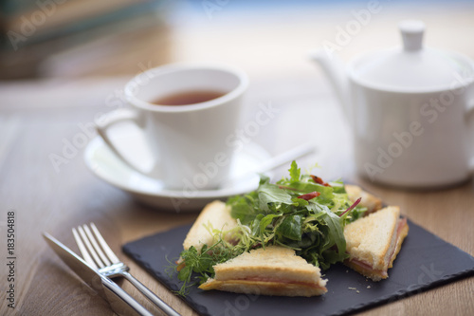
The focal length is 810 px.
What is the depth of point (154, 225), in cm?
63.4
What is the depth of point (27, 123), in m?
0.83
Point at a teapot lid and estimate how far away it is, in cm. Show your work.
Pixel: (410, 65)
Endpoints: (353, 66), (470, 66)
Apparent span = 470 − 353 = 117 px
Actual span ≈ 9.2 cm
Distance from the camera = focal length × actual span ÷ apparent span = 810 × 9.2 ÷ 117 = 63.7 cm
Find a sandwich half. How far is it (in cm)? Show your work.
Pixel: (268, 274)
Endpoints: (203, 283), (326, 280)
Apparent span = √((326 − 203)² + (283 − 280)²) = 123 px
Actual span ≈ 8.1 cm
Distance from the camera = focal length × actual span ÷ apparent span = 810 × 8.1 ÷ 123 = 53.3 cm
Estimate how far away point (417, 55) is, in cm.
63.5
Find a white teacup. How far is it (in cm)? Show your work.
Pixel: (183, 124)
Endpoints: (166, 185), (200, 65)
Apparent span = √((200 − 166)² + (185 − 65)²) = 125 px
Actual span ≈ 10.2 cm
Distance from the camera = focal length × actual span ÷ apparent span = 810 × 10.2 ÷ 125 = 66.1 cm
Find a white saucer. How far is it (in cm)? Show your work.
Pixel: (158, 189)
Endpoints: (86, 164), (257, 183)
Apparent span = √((257 − 86)² + (183 − 164)²) = 172 px
Actual span ≈ 14.5 cm
Distance from the camera = focal length × actual span ÷ apparent span = 810 × 14.5 ÷ 172 = 68.3 cm
